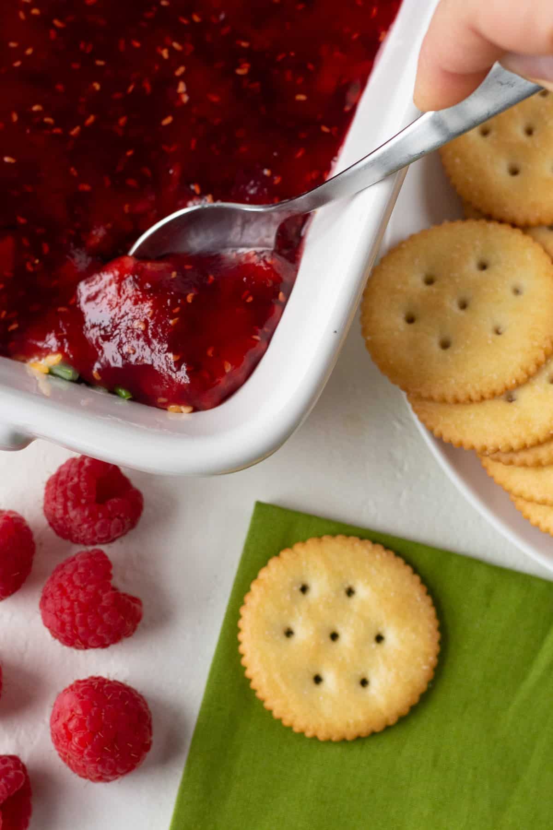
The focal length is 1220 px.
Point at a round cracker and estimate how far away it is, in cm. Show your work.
Pixel: (345, 659)
Edges: (308, 539), (368, 734)
Size in pixels = √((368 − 308)² + (734 − 539)²) = 204 px
Real size ≈ 5.0 cm
Distance from the camera = focal length × real size / size in pixels = 1220 × 5.0 / 204 = 29.9 cm
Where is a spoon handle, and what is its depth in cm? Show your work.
Pixel: (421, 139)
Edges: (277, 208), (528, 81)
Size in pixels = √((528 − 277)² + (208 − 81)²) = 281 px
Real size ≈ 5.3 cm
Distance from the camera = focal length × real size / size in pixels = 1220 × 5.3 / 281 = 23.0 cm
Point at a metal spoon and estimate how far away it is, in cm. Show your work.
Pixel: (345, 183)
Edges: (139, 257), (540, 87)
Size in pixels = √((540 − 139)² + (257 − 87)²) = 436 px
Real size ≈ 8.5 cm
Distance from the camera = focal length × real size / size in pixels = 1220 × 8.5 / 436 = 23.8 cm
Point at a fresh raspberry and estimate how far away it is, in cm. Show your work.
Pixel: (101, 728)
Edges: (68, 685), (132, 769)
Size in pixels = √((132 − 68)² + (769 − 685)²) = 106 px
Real size ≈ 2.5 cm
Distance from the camera = focal length × real size / size in pixels = 1220 × 2.5 / 106 = 28.8 cm
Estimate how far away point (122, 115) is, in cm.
25.3
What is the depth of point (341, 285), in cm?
22.7
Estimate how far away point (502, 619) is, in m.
0.30
